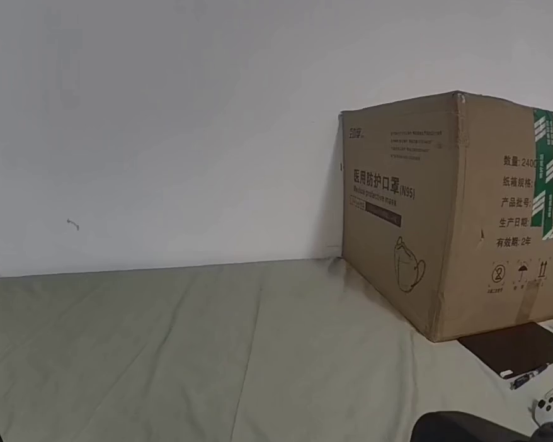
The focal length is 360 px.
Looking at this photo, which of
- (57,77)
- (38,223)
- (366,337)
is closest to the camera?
(366,337)

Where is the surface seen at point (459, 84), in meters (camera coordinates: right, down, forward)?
(0.706, -0.512, 1.211)

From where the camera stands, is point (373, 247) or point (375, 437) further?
point (373, 247)

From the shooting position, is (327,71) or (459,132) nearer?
(459,132)

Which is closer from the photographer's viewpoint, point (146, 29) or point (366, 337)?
point (366, 337)

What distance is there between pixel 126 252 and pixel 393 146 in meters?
0.882

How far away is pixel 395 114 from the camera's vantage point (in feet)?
2.740

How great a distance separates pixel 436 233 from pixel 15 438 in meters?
0.830

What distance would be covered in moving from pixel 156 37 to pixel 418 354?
1117 millimetres

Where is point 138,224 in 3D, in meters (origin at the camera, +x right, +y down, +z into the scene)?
(-0.448, 0.008, 1.115)

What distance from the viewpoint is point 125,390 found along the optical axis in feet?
1.666

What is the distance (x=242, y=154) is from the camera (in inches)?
44.91

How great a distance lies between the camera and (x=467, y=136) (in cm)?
61.2

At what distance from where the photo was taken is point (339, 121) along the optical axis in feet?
3.866

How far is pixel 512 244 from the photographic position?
67.7cm

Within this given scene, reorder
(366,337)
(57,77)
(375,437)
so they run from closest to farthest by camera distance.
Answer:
1. (375,437)
2. (366,337)
3. (57,77)

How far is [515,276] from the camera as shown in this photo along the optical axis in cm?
69.8

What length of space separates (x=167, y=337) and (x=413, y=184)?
0.632 metres

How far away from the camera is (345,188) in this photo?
1.213m

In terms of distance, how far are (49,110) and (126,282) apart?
62.8cm

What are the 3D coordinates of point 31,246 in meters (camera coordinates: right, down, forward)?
(-0.850, 0.078, 1.048)

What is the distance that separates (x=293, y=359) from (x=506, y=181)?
0.549 metres

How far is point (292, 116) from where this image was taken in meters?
1.146
